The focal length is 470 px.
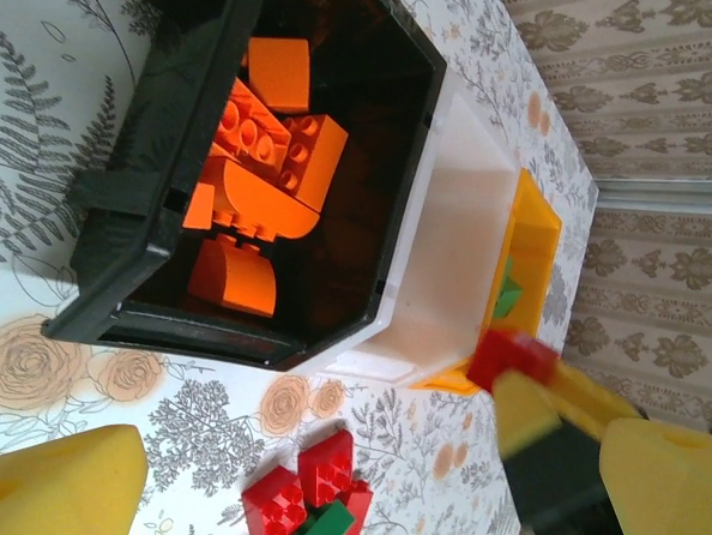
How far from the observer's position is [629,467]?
83mm

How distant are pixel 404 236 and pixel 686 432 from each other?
16.5 cm

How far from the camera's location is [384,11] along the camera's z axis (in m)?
0.203

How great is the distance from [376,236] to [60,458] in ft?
0.561

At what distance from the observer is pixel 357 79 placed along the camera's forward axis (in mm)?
257

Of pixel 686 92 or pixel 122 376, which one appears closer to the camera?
pixel 122 376

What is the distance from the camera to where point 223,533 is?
0.901ft

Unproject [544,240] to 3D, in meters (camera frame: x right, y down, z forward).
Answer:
(0.171, -0.024, 0.420)

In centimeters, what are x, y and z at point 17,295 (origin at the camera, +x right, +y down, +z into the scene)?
(-13.1, 1.1, 18.1)

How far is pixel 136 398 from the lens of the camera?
223mm

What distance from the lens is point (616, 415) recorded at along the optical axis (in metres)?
0.238

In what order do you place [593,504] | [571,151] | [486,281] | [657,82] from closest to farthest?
[593,504], [486,281], [657,82], [571,151]

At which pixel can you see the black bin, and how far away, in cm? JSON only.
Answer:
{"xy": [120, 253], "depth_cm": 15.1}

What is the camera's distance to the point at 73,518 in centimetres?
7.3

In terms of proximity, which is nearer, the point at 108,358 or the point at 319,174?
the point at 108,358

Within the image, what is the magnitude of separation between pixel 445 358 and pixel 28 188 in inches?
9.92

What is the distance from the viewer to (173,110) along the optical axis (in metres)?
0.162

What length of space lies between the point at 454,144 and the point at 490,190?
0.047m
